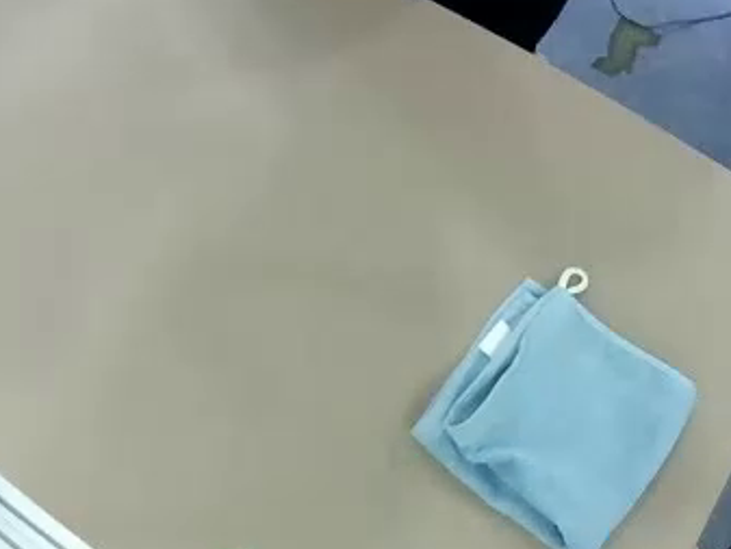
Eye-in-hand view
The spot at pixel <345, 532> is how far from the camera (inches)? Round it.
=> 23 in
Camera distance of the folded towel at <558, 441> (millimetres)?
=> 586 mm
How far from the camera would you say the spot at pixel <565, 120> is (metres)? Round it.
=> 0.72 m
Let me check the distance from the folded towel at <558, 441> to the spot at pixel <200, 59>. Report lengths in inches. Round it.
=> 19 in
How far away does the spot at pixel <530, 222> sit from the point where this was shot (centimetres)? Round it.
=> 68 cm
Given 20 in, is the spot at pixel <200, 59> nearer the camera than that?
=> no
